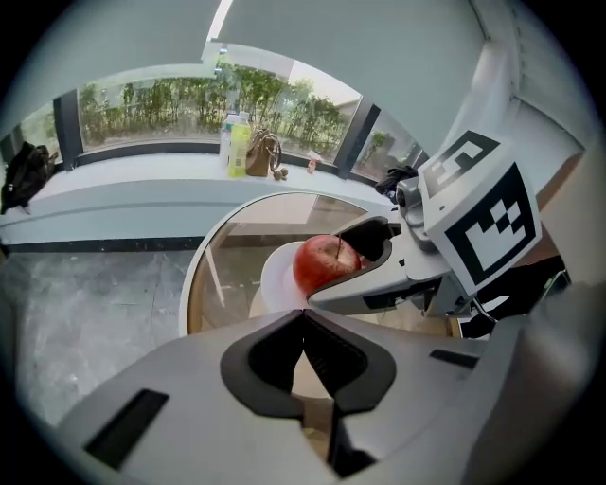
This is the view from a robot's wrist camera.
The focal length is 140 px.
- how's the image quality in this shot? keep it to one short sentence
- it's daylit and a bit soft, with strong fisheye distortion and dark corners.
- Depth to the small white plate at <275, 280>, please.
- 7.5 inches
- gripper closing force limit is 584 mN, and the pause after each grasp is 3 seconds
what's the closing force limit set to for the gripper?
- 584 mN
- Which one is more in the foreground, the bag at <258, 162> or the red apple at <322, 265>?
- the red apple
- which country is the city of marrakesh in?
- it's in morocco
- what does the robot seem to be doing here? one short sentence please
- a gripper seems to be picking up or placing a piece of fruit at a round table.
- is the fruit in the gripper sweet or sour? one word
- unknown
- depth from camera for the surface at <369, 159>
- 42.9 inches
